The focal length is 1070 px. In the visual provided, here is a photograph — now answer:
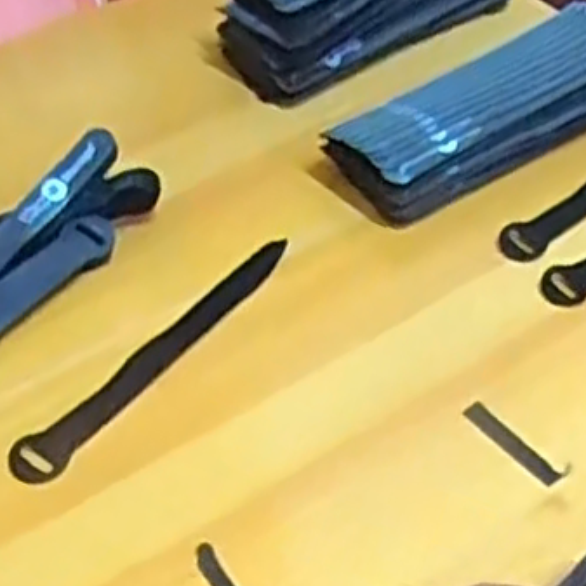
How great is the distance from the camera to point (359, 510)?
488 millimetres

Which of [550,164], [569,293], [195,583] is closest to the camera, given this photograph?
[195,583]

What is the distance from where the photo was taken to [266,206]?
657mm

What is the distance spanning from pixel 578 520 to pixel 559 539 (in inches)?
0.55

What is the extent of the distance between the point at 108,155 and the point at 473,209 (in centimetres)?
20.7

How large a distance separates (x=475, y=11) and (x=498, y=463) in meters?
0.379

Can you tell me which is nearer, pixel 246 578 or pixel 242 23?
pixel 246 578

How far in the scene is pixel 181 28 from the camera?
774 millimetres

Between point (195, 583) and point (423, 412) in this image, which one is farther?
point (423, 412)

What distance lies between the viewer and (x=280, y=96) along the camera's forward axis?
2.381ft

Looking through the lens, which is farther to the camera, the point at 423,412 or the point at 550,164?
the point at 550,164

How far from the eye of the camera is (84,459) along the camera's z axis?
0.526m

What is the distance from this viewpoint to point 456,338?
0.568 m

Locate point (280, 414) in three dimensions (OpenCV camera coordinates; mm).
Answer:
(-6, 60, 528)

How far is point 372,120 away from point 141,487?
0.257 meters

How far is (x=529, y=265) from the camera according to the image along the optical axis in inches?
23.52

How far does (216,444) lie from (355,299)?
0.126 metres

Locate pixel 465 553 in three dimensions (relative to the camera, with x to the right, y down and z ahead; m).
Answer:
(0.077, 0.118, 0.469)

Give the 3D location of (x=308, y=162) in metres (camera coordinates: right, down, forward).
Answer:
(0.011, -0.078, 0.677)

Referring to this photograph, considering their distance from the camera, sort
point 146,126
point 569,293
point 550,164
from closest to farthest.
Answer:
1. point 569,293
2. point 550,164
3. point 146,126

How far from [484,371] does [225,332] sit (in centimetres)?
14.0

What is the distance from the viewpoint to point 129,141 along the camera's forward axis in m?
0.799

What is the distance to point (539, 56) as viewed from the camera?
663mm
